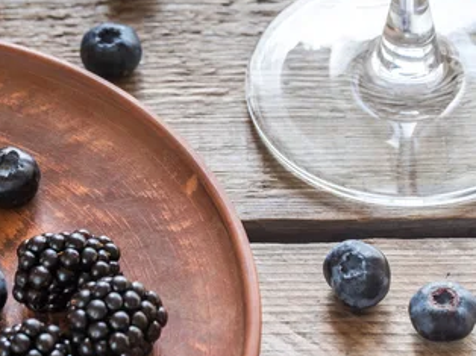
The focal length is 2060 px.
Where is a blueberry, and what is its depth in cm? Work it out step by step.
Position in the image: (357, 273)
Opposite edges: (334, 247), (381, 300)
Span in pixels = √((381 − 334)² + (300 − 247)²) = 71 px
True span ≈ 1.6 cm
Distance from the camera = focal length × true span ÷ span in pixels = 2060 × 1.6 ÷ 71 = 46.4 cm
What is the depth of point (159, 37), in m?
0.548
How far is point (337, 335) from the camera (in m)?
0.465
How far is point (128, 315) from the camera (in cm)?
43.5
